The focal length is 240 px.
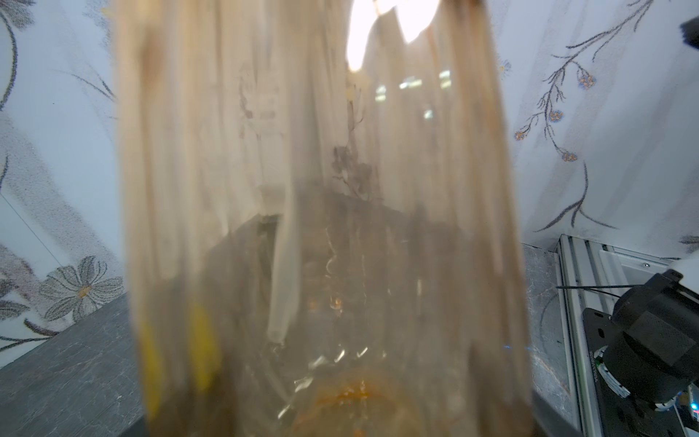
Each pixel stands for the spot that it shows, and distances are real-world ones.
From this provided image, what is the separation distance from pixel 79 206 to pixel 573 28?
35.12 inches

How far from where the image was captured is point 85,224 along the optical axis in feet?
1.391

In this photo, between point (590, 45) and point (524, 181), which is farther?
point (524, 181)

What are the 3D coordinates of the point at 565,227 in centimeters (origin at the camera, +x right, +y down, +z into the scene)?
(48.0, 2.5, 55.8)

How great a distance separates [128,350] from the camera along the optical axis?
362 millimetres

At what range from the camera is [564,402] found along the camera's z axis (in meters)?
0.305

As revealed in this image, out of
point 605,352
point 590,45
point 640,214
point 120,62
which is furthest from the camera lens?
point 640,214

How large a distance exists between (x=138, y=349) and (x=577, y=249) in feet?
2.629

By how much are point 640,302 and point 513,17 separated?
18.31 inches

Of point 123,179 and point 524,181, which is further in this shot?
point 524,181

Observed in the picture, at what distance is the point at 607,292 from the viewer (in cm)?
43.4

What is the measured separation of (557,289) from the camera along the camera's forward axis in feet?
1.477

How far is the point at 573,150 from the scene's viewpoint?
491 mm

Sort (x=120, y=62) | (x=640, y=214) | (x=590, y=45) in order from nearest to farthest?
(x=120, y=62) < (x=590, y=45) < (x=640, y=214)

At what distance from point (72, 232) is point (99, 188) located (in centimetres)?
7.9

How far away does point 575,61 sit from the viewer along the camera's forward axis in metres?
0.435

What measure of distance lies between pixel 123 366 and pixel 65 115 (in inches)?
14.53

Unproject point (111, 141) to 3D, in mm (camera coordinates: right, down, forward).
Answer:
(-430, -122, 430)

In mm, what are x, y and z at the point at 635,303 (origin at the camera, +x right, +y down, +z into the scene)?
(295, 87, 257)

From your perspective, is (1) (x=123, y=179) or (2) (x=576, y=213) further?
(2) (x=576, y=213)

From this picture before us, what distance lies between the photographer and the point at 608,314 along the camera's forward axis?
0.396 m

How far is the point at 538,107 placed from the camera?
19.06 inches

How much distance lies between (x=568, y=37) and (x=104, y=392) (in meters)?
0.867
